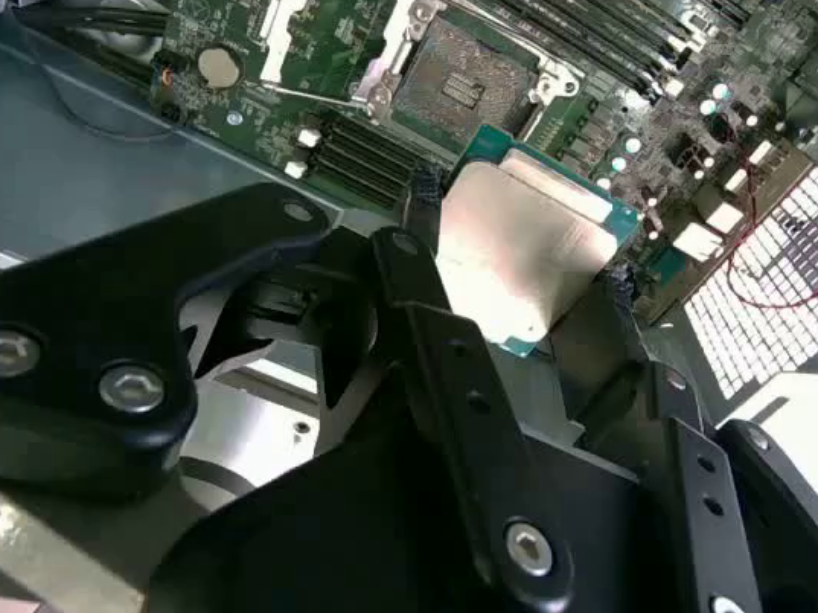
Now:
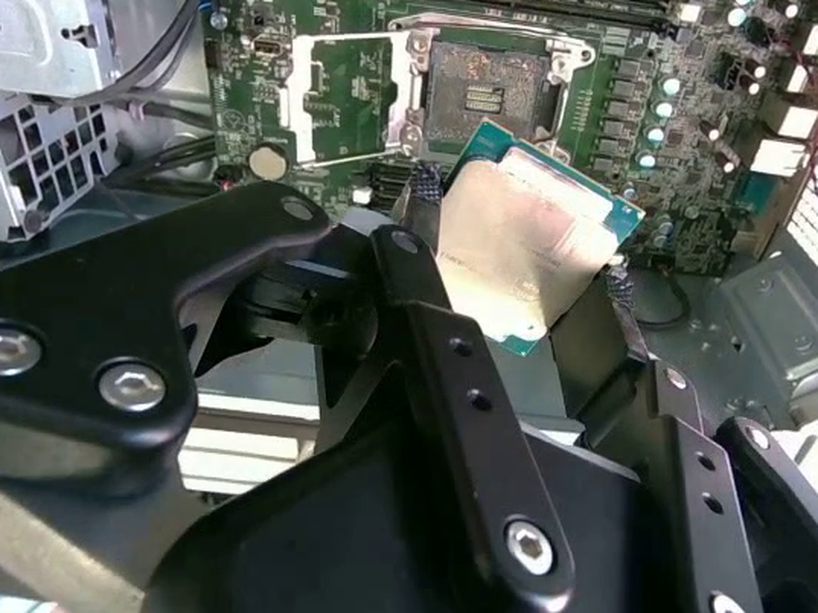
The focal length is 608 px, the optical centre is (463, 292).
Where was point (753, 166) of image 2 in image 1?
[675, 242]
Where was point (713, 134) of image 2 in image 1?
[651, 201]
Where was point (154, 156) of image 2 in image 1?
[87, 8]
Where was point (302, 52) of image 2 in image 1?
out of view
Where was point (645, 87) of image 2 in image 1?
[609, 137]
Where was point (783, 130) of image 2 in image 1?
[711, 220]
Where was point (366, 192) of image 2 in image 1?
[313, 136]
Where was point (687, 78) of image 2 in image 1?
[647, 143]
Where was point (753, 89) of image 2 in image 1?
[698, 174]
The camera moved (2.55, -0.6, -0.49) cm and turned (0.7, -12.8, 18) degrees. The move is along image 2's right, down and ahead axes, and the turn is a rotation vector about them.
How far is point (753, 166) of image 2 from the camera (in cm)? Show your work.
Same point in image 1: (675, 242)
Lens distortion: small
Without the rotation = (675, 242) rotated by (-0.7, 12.8, -18) degrees = (811, 152)
Parallax in x = 811 - 753 = 58 px
Pixels from centre = 811 - 463 = 348 px
Depth = (focal length * move right - pixels from centre * move ahead) / parallax = (608 * 2.55 - 348 * (-0.49)) / 58 = (1550.4 - (-170.52)) / 58 = 1720.92 / 58 = 29.7 cm
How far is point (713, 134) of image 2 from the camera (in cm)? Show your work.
Same point in image 1: (651, 201)
Lens distortion: small
Without the rotation = (651, 201) rotated by (-0.7, 12.8, -18) degrees = (769, 119)
Parallax in x = 769 - 713 = 56 px
Pixels from centre = 769 - 463 = 306 px
Depth = (focal length * move right - pixels from centre * move ahead) / parallax = (608 * 2.55 - 306 * (-0.49)) / 56 = (1550.4 - (-149.94)) / 56 = 1700.34 / 56 = 30.4 cm
